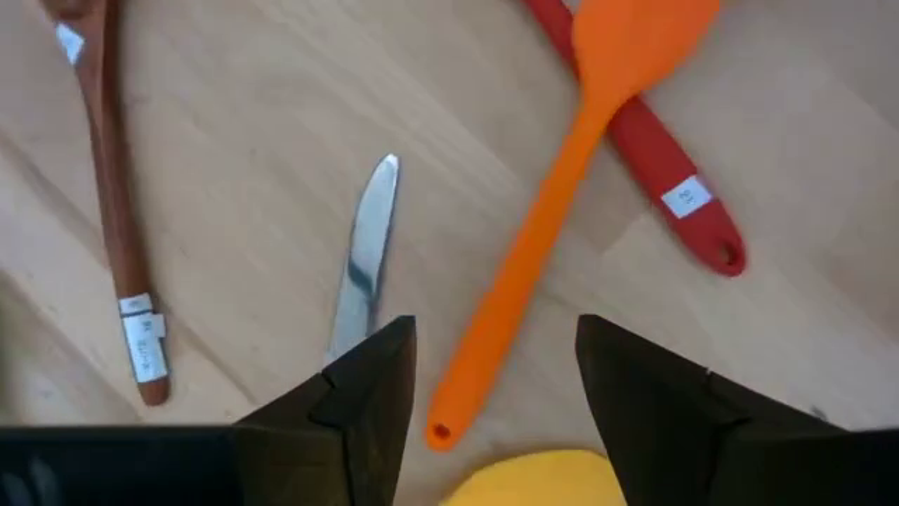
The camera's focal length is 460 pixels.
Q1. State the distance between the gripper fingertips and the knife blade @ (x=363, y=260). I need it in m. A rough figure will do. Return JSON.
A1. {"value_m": 0.08}

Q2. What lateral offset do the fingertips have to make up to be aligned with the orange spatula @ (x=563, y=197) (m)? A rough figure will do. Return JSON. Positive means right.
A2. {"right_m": 0.03}

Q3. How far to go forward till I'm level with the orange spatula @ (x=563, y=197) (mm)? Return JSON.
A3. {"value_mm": 54}

